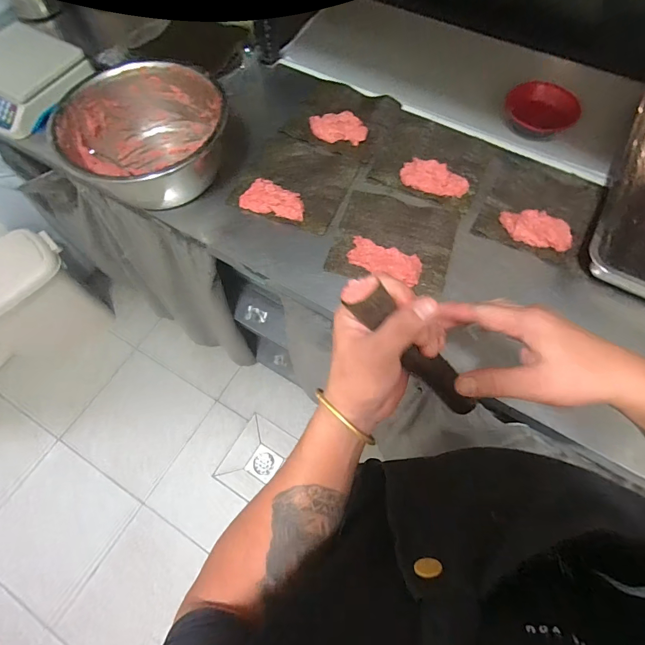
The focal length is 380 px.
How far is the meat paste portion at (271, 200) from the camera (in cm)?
68.5
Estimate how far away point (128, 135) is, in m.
0.646
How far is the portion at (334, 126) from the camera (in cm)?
75.4
